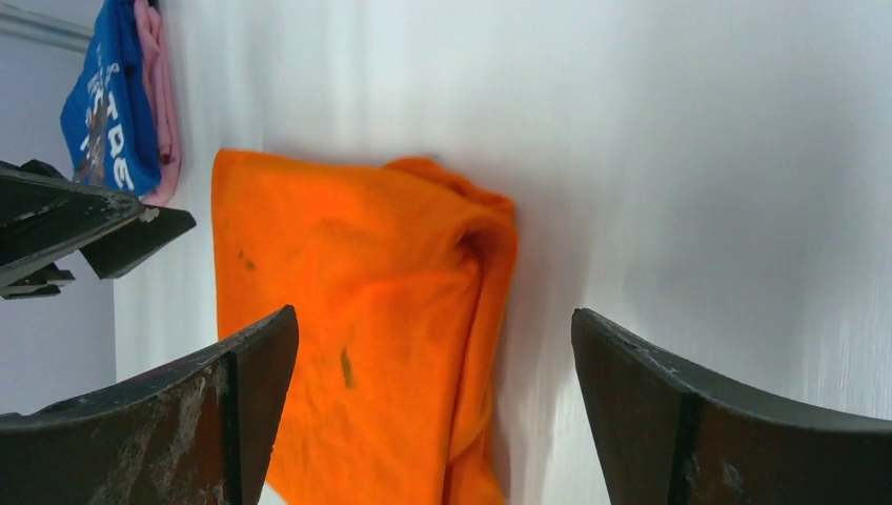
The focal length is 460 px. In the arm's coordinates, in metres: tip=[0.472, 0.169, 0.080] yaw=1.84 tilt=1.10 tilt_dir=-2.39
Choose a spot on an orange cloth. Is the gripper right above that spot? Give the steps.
Orange cloth: pixel (376, 246)
Where the gripper would land: (531, 308)
Gap right in the picture ~ -0.061 m
Gap up in the picture ~ 0.027 m
Picture right, in the arm's axes = (cos(yaw), sin(yaw)) = (cos(1.84), sin(1.84)) = (-0.266, 0.964)
Picture up, in the arm's axes = (-sin(yaw), cos(yaw)) = (-0.964, -0.266)
Move = gap right * picture right + gap up * picture up = -0.061 * (-0.266, 0.964) + 0.027 * (-0.964, -0.266) = (-0.010, -0.066) m
Goal = tip + move = (0.472, 0.169) + (-0.010, -0.066) = (0.462, 0.103) m
Length of the move = sqrt((-0.010)**2 + (-0.066)**2) = 0.067 m
Lined up (within 0.02 m)? 0.067 >= 0.02, so no
